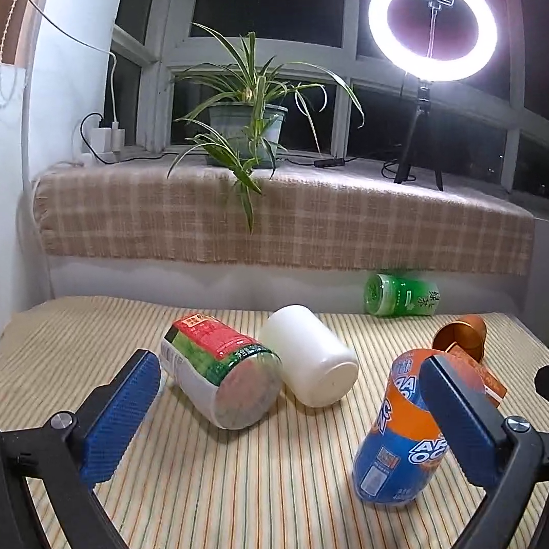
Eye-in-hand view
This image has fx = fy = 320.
> If you average the pixel positions of the red-and-green jar and the white cup, is the result to the right or left of the red-and-green jar?
Right
> Which side of the red-and-green jar is the white cup on, right or left?
Right
